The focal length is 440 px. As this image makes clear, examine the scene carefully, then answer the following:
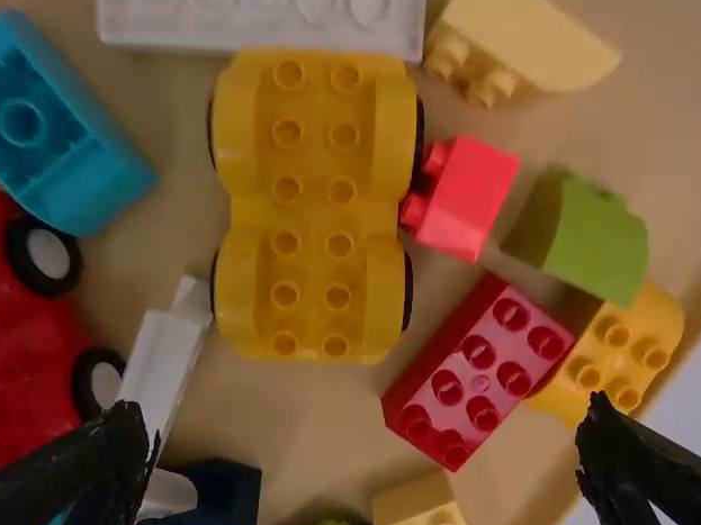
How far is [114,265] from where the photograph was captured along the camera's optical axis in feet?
0.528

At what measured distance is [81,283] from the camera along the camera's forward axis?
6.37 inches

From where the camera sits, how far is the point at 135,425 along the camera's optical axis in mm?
91

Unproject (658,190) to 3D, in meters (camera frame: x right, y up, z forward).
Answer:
(0.113, 0.026, 0.157)

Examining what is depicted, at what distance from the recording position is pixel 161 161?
155mm

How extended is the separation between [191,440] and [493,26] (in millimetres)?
179

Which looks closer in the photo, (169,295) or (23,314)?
(23,314)

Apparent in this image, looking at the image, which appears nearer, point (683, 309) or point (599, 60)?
point (599, 60)

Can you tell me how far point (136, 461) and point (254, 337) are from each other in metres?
0.054

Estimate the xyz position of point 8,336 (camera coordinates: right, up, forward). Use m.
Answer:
(-0.106, -0.023, 0.136)

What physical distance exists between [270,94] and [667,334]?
0.154m

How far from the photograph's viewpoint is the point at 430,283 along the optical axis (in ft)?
0.540

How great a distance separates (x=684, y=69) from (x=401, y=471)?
182 mm

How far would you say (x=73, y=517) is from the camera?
0.080 m

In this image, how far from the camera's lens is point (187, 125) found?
6.02 inches

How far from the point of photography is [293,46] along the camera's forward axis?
0.451 feet

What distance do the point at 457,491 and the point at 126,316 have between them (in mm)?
149

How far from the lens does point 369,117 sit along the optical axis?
0.432ft

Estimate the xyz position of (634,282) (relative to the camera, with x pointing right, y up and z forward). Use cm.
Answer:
(8.9, -0.6, 13.4)

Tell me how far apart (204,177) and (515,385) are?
0.131 m

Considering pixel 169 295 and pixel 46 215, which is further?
pixel 169 295
